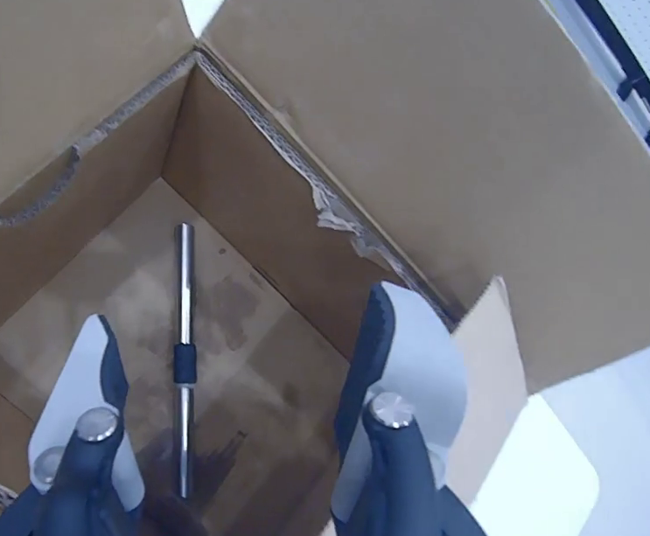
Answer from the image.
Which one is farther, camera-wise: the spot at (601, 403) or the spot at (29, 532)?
The spot at (601, 403)
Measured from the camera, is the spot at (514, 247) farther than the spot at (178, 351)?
No
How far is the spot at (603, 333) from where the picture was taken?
About 27.2 cm
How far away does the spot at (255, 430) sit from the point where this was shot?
About 35.2 cm
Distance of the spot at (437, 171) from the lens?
About 25.2 cm
